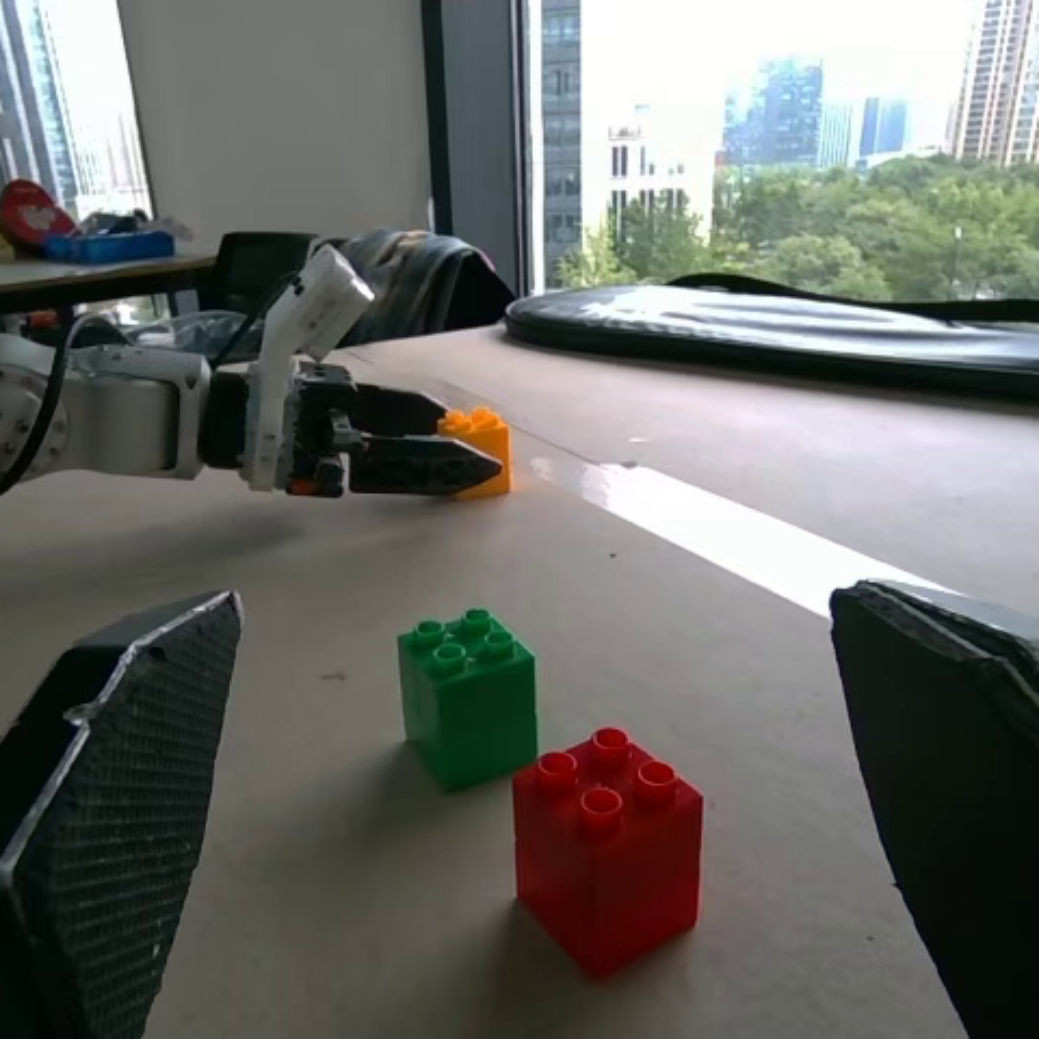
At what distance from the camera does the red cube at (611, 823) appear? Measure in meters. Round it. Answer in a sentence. Seen from the camera, the red cube at (611, 823) lies at a depth of 0.17m.
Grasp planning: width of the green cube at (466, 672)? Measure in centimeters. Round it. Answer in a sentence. The green cube at (466, 672) is approximately 4cm in width.
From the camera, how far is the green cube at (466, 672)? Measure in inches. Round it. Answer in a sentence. Looking through the camera, the green cube at (466, 672) is about 9in away.
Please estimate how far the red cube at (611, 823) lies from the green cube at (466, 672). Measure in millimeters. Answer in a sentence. From the red cube at (611, 823) to the green cube at (466, 672) it is 71mm.
